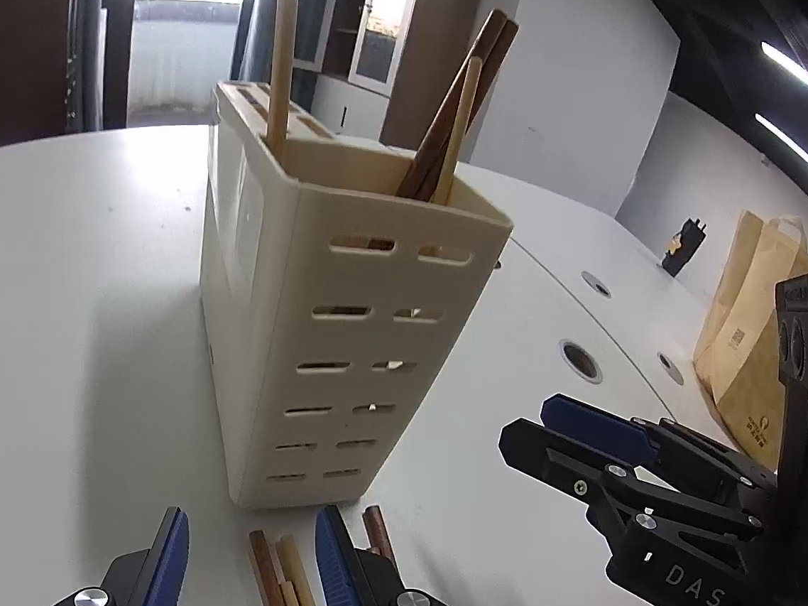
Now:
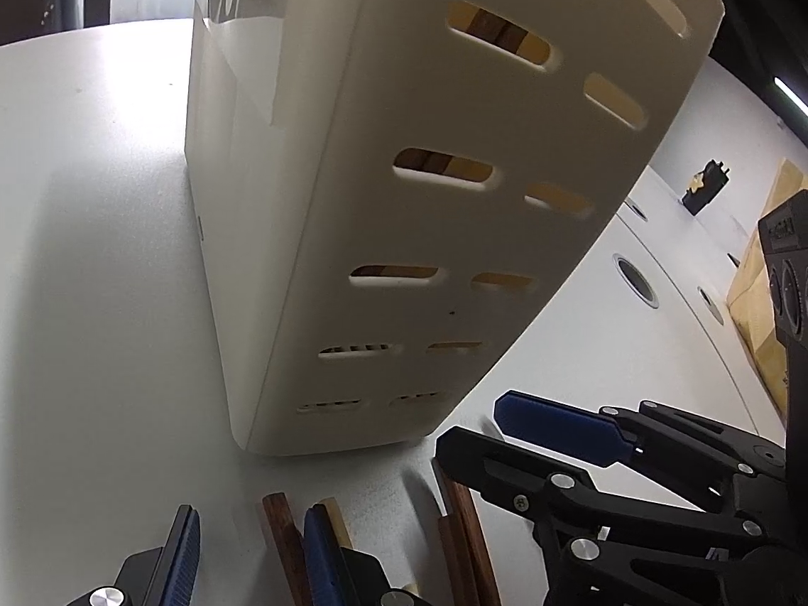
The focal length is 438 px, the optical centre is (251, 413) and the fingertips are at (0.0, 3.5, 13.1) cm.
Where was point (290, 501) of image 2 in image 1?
[267, 538]
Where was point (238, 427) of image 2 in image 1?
[233, 484]
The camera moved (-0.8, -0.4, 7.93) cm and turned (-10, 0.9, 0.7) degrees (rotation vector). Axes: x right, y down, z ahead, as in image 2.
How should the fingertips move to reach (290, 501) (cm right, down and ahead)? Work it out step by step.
Match in image 1: (267, 538)
Lens distortion: small
Corrected for the turn = (267, 538) rotated by (10, -0.9, -0.7) degrees = (261, 458)
Parallax in y = 458 − 501 = -43 px
Pixels from centre = 458 − 413 = 45 px
Depth = (focal length × move down − pixels from centre × move ahead) / parallax = (438 × (-0.4) − 45 × 7.93) / (-43) = (-175.2 − 356.85) / (-43) = -532.05 / (-43) = 12.4 cm
Right of the camera = (x − centre x) × depth / focal length = (290 − 251) × 12.4 / 438 = 1.1 cm
Down from the camera = (y − centre y) × depth / focal length = (501 − 413) × 12.4 / 438 = 2.5 cm
Offset = (right, down, depth) − fingertips = (1.1, 2.5, 12.4) − (0.0, 3.5, 13.1) = (1.1, -1.0, -0.7) cm
Between the fingers? maybe
